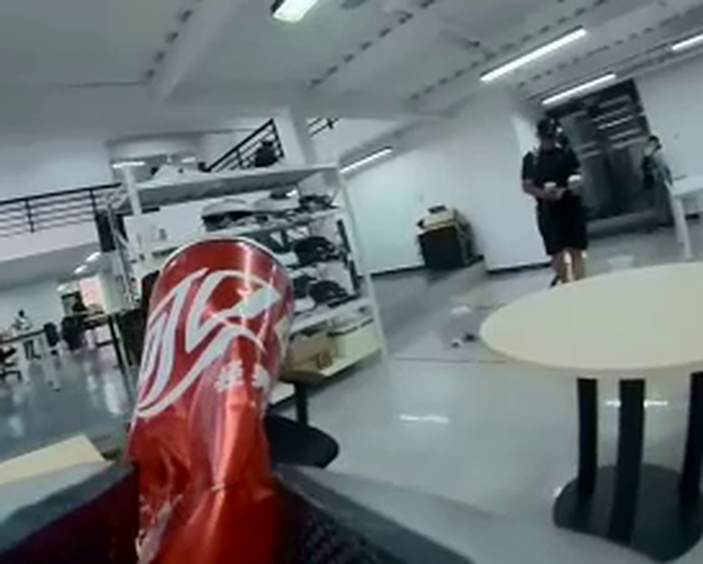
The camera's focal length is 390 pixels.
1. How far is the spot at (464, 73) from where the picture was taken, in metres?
4.519 m or so.
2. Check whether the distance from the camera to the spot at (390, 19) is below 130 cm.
No
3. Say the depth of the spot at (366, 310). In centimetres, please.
344.4 cm or so.
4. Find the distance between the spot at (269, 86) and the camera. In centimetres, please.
The camera is 337.1 cm from the spot at (269, 86).
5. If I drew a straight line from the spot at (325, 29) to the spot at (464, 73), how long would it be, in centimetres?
Looks like 235.4 cm.
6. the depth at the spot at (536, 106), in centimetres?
487.9 cm, roughly.
